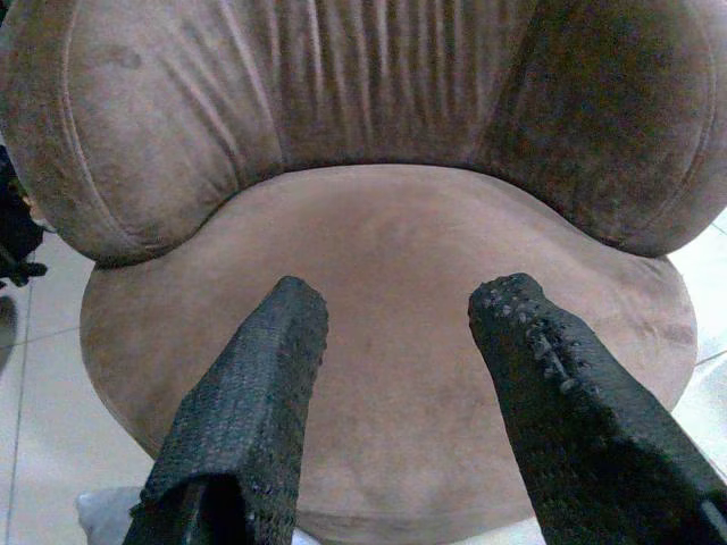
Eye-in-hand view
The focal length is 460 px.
Please tell me the depth of pixel (528, 234) as seen from the camera. (Unit: inches) Just the number.
Answer: 25.2
Tell me how far it is between pixel (528, 234) and pixel (308, 513). (Unit: inches) Just the number.
Answer: 17.8
Depth of pixel (570, 377) from the viewer (inches)? Just the number.
Answer: 2.5
Let me know the depth of pixel (573, 395). (Unit: inches) Just the number.
Answer: 2.5
Between pixel (444, 256) and pixel (561, 185), how much farther out is the latter (inches)? Just the number.
Answer: 3.6
what is distance between pixel (573, 395) and pixel (570, 377)
(Unit: inches) Just the number.
Answer: 0.1
how far away is pixel (671, 52) from the camera in this shot
(Unit: inches) Just the number.
Answer: 20.9
What distance separates pixel (308, 513) from the camera (inches)? Just the number.
Answer: 17.1
